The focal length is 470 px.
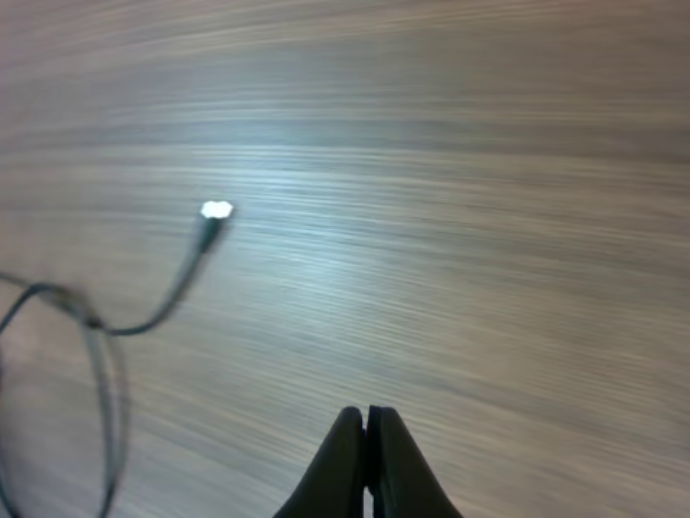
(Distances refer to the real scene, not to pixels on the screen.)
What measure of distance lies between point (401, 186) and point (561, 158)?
2.60 inches

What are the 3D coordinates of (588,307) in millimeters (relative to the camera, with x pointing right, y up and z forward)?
(90, -18, 166)

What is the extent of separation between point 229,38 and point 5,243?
23.8cm

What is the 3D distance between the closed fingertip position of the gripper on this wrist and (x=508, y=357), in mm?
103

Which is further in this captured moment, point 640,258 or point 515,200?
point 515,200

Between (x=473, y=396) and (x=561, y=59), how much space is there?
0.449 feet

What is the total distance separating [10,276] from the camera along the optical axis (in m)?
0.349

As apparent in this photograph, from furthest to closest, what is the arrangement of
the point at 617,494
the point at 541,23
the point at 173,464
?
the point at 173,464
the point at 541,23
the point at 617,494

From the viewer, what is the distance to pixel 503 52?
0.186m

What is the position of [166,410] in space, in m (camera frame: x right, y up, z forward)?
(-0.100, -0.085, 0.267)

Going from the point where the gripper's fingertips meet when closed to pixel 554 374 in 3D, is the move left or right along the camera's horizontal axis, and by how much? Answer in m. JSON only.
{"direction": "right", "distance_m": 0.074}

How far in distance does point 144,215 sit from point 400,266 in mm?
167

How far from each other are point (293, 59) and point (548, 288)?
16.5 centimetres

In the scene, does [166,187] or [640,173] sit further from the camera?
[166,187]

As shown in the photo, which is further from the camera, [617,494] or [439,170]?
[439,170]

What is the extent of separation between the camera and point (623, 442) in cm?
15.9

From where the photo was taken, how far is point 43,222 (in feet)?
1.093

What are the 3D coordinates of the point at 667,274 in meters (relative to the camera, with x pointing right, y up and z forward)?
(0.112, -0.005, 0.155)

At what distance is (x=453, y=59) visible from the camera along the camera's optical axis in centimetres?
19.6

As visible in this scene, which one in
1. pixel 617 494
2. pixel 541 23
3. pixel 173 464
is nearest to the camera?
pixel 617 494

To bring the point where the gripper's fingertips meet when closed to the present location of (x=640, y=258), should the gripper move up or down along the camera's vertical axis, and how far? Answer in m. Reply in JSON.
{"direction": "up", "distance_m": 0.035}

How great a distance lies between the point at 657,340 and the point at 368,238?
4.68 inches

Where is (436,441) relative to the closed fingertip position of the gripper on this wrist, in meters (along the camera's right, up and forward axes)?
(0.033, -0.041, 0.097)

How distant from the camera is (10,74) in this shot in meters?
0.366

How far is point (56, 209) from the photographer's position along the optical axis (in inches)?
12.86

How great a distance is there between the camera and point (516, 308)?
17.9 centimetres

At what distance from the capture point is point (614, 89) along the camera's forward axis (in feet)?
0.543
